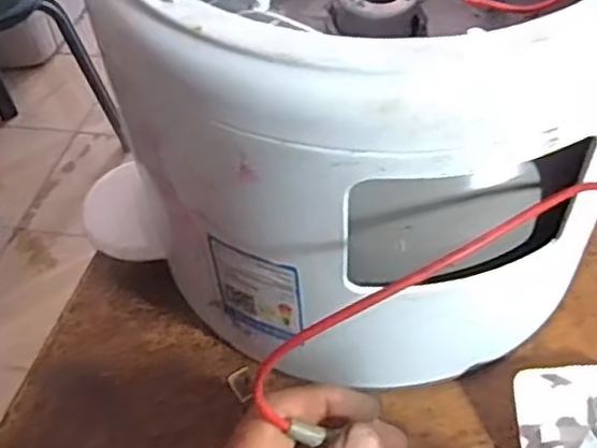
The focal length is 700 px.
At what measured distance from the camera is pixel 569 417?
33.6 cm

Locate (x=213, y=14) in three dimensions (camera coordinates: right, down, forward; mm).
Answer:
(-28, -71, 232)

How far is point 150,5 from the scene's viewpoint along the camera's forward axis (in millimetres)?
236

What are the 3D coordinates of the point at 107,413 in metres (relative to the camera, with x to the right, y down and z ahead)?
(-0.094, 0.092, 0.367)

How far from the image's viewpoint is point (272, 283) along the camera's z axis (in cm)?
30.7

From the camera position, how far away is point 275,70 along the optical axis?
0.715 ft

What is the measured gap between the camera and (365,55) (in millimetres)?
213

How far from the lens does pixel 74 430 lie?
36.2 cm

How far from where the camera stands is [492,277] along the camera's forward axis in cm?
37.2

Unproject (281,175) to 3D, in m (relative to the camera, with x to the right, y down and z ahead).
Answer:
(-0.005, -0.018, 0.247)

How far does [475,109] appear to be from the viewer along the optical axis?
22.1cm

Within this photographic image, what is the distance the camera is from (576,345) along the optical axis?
1.232 ft
